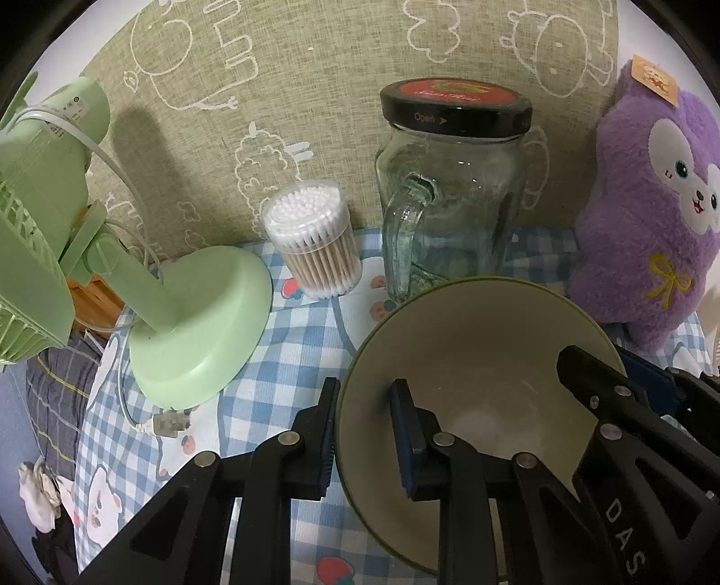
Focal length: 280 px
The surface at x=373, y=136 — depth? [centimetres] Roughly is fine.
About 17 centimetres
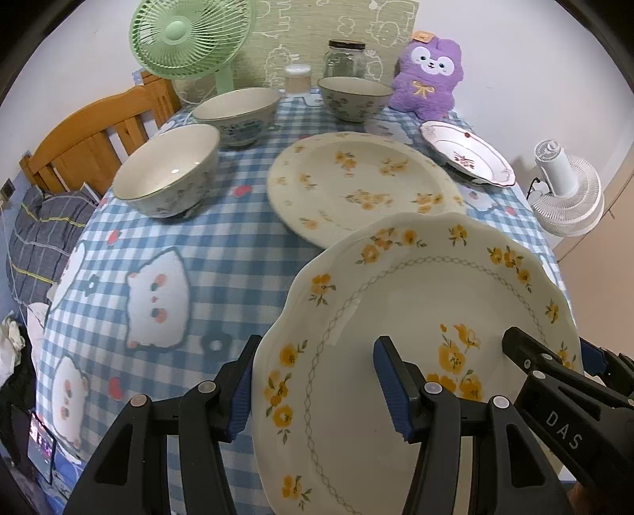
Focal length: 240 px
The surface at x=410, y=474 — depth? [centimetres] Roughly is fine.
About 9 centimetres
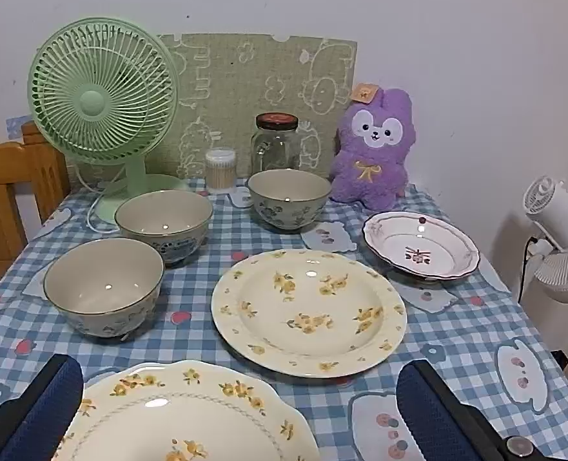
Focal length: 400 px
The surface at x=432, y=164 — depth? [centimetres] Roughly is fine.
About 80 centimetres
